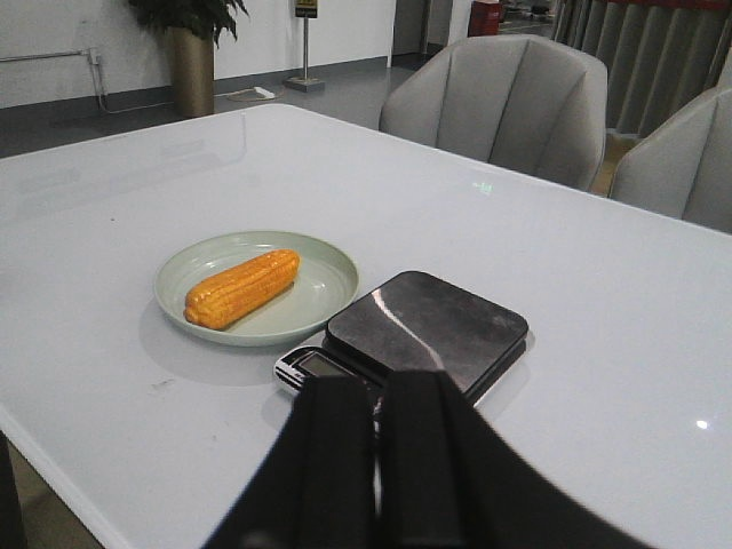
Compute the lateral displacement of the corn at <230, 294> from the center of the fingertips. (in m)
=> 0.12 m to the left
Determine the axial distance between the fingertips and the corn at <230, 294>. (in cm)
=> Approx. 36 cm
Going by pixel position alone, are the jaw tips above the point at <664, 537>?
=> Yes
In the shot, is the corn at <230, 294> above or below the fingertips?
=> Above
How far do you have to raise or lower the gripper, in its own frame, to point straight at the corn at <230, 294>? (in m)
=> 0.13 m down
